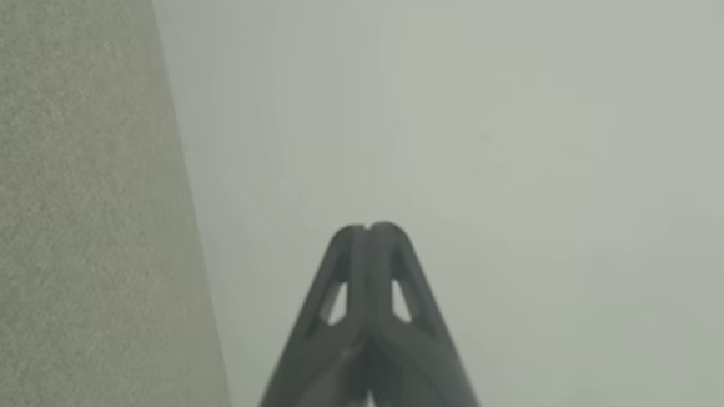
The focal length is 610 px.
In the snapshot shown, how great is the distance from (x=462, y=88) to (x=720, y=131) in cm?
25.4

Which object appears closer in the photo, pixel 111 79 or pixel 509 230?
pixel 111 79

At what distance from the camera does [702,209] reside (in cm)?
61.0

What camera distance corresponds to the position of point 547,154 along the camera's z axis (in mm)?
606

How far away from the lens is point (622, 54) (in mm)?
555

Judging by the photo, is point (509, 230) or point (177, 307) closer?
point (177, 307)

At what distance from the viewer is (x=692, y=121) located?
0.57 meters

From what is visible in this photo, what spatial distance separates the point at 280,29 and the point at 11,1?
0.39 meters

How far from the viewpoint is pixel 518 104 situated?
589 mm

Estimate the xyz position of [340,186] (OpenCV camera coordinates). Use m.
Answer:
(-0.024, -0.021, 0.686)

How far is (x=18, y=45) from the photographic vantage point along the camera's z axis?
0.23m

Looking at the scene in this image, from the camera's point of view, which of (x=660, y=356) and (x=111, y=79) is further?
(x=660, y=356)

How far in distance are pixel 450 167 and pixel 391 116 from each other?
8.0 centimetres

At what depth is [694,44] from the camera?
54.2 centimetres

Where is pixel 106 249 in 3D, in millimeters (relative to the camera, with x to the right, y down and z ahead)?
(-121, 21, 296)

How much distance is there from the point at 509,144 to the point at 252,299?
1.324ft

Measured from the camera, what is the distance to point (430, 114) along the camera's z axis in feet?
1.99

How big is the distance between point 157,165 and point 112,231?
6.5cm

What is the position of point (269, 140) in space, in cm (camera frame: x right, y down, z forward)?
(-10.2, -7.1, 67.8)

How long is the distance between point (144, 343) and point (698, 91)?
0.52 m

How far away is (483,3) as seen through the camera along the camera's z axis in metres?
0.56
